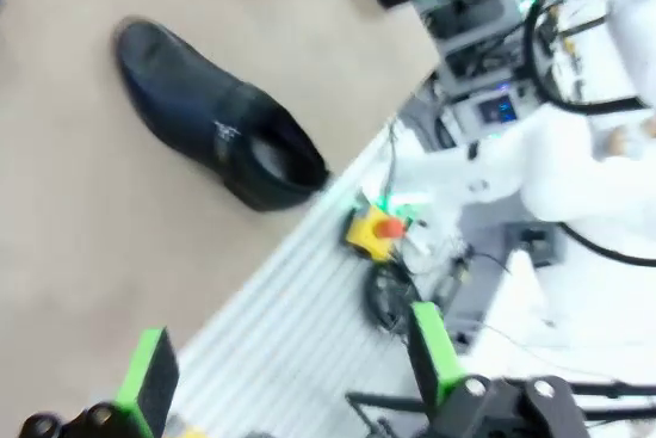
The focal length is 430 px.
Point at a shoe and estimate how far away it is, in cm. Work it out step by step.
Pixel: (216, 118)
Edge pixels: (185, 155), (240, 80)
Apparent span = √((240 − 185)² + (155 − 80)²) = 93 px
True span ≈ 9.4 cm
Depth = focal length × true span ÷ apparent span = 430 × 9.4 ÷ 93 = 43.5 cm
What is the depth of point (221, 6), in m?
0.509
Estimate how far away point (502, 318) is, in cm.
97.0
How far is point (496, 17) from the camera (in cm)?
237.1
